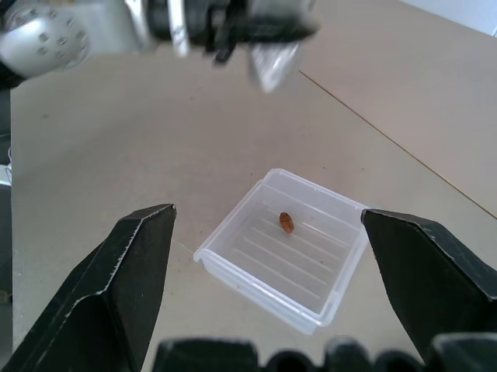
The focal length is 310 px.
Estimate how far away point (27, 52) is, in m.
0.237
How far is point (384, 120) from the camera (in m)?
0.384
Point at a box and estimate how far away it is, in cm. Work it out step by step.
Location: (283, 249)
Opposite edges: (235, 206), (351, 280)
Size in pixels = √((351 - 235)² + (280 - 206)²) = 138 px
Physical size ≈ 10.8 cm
Depth = focal length · physical size / size in pixels = 310 · 10.8 / 138 = 24.3 cm
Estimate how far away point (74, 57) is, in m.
0.254
